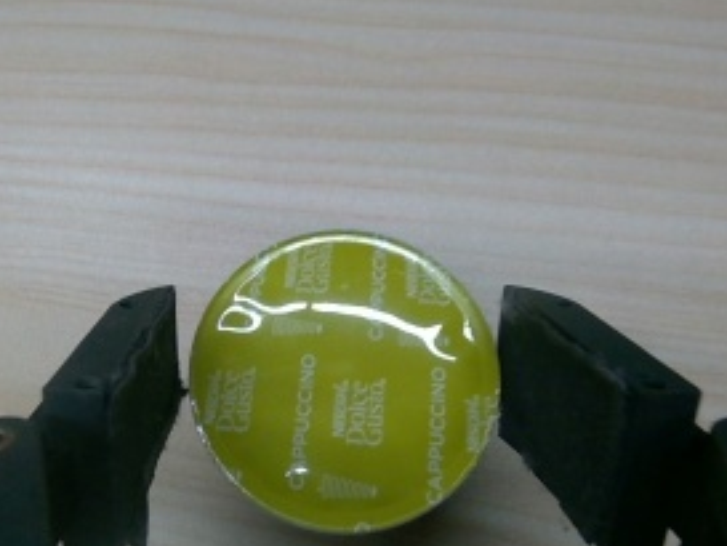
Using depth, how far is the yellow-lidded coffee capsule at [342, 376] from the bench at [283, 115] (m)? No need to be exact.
I get 0.10m.
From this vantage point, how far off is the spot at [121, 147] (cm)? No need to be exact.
It's 16cm away.
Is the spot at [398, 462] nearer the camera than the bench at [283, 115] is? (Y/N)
Y
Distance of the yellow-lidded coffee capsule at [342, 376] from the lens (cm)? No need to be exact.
8cm from the camera.
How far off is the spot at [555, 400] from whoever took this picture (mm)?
The depth is 81mm.
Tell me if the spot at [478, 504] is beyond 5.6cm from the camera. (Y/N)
Y
